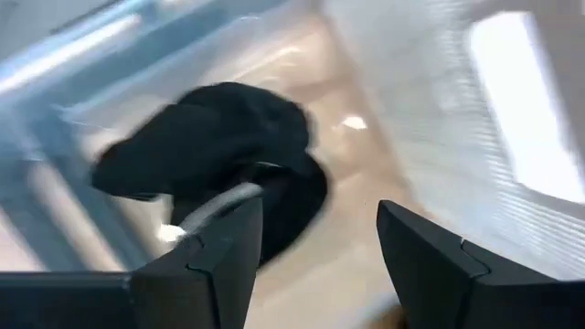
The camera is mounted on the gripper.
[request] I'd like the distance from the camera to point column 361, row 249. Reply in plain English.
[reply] Point column 361, row 249 is at a depth of 317 millimetres.
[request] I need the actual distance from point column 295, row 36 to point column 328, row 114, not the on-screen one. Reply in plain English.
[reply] Point column 295, row 36 and point column 328, row 114 are 80 millimetres apart.
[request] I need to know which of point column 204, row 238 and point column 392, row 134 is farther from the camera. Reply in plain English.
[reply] Comparing how far point column 204, row 238 and point column 392, row 134 are from the camera, the farther is point column 392, row 134.
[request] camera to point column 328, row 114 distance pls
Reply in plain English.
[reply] Point column 328, row 114 has a depth from the camera of 291 millimetres.
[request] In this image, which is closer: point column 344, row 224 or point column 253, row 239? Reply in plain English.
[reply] Checking point column 344, row 224 against point column 253, row 239, the one with less depth is point column 253, row 239.
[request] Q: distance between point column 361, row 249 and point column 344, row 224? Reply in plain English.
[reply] The Euclidean distance from point column 361, row 249 to point column 344, row 224 measures 35 millimetres.
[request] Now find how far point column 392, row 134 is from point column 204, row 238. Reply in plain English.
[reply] Point column 392, row 134 lies at a distance from point column 204, row 238 of about 233 millimetres.
